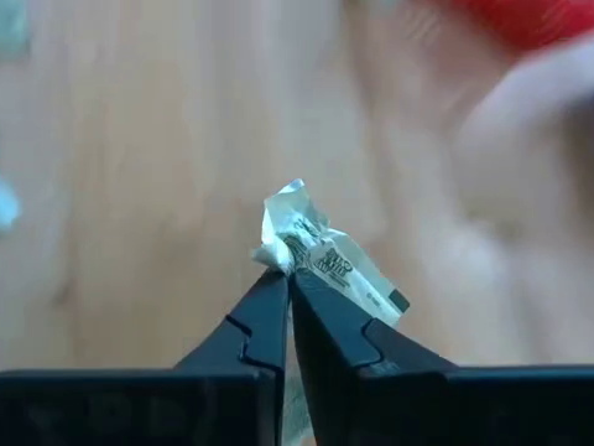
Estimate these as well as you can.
Input: Is pixel column 183, row 29 less than 30 centimeters away from where the picture was taken?
Output: yes
Input: I need to know if pixel column 463, row 284 is closer than 30 centimeters to the camera.
Output: yes
Input: how far behind pixel column 77, row 60, depth-wise, is pixel column 506, row 179 in cm? Roughly is fine. Digits only.
Output: 8
Input: How far is pixel column 193, row 233 from me, looking through this camera in cm? Roughly is fine. Digits only.
Output: 15
